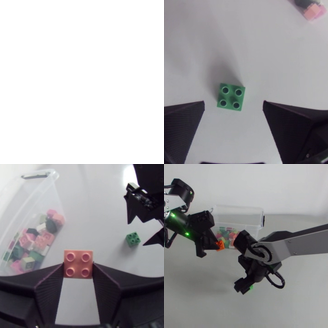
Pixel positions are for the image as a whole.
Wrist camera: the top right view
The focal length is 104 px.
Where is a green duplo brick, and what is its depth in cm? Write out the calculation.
Position in the image: (231, 96)
Opposite edges: (218, 94), (243, 99)
Apparent size = √((243 − 218)² + (99 − 94)²) = 25 px
True size ≈ 3.1 cm
Depth = focal length × true size ÷ apparent size = 104 × 3.1 ÷ 25 = 12.9 cm
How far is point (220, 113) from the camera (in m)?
0.14
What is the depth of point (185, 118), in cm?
6.4
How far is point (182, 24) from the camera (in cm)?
15.2
